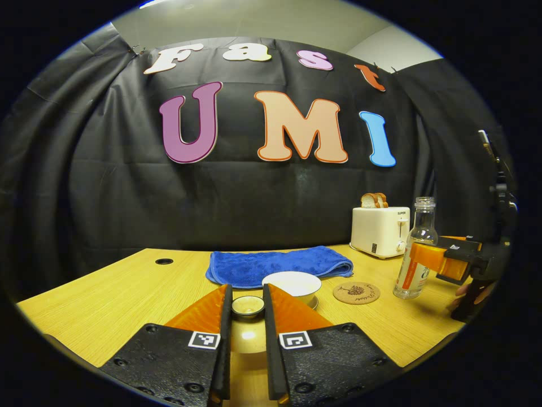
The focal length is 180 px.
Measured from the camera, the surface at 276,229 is 612 mm away.
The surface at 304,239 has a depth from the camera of 628 mm.
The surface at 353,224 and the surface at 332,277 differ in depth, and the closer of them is the surface at 332,277.
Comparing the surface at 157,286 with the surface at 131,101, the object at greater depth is the surface at 131,101.
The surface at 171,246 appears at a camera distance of 565 mm.
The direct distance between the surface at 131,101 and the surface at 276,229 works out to 864 mm.
